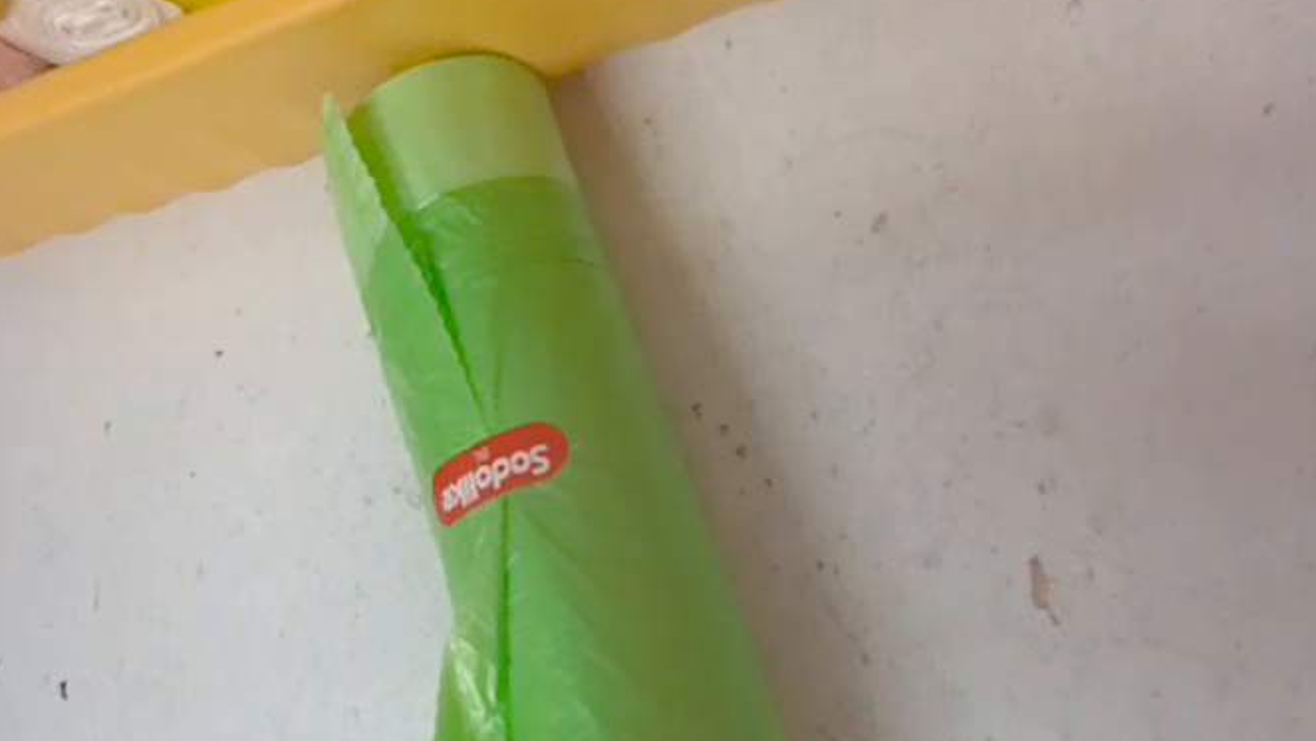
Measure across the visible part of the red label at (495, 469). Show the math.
Actual size ≈ 2.3 cm
Opposite edges: (434, 499), (565, 437)
Size in the image = √((565 - 434)² + (499 - 437)²) = 145 px
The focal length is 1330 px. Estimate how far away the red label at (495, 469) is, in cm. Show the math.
Depth = focal length × actual size / size in the image = 1330 × 2.3 / 145 = 21.1 cm
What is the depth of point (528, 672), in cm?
19.7
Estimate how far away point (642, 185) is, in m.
0.256
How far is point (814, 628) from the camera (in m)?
0.218
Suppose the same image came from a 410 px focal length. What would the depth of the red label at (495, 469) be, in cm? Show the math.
Depth = focal length × actual size / size in the image = 410 × 2.3 / 145 = 6.5 cm
